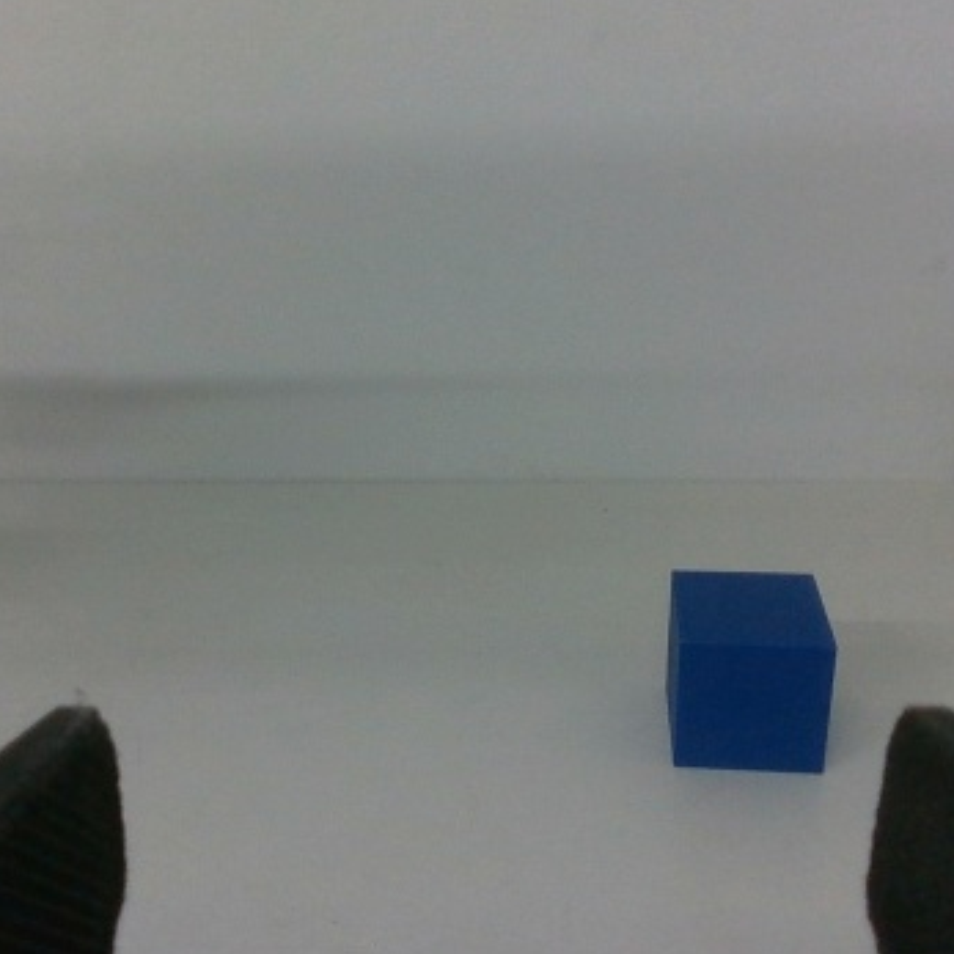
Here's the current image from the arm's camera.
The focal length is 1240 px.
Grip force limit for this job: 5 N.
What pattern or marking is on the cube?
None, it's plain blue.
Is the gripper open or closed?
The gripper is open.
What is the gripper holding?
The gripper isn't holding anything.
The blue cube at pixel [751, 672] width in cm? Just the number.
5.3
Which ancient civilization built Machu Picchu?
The Inca civilization built Machu Picchu.
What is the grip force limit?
The grip force limit is 5 N.
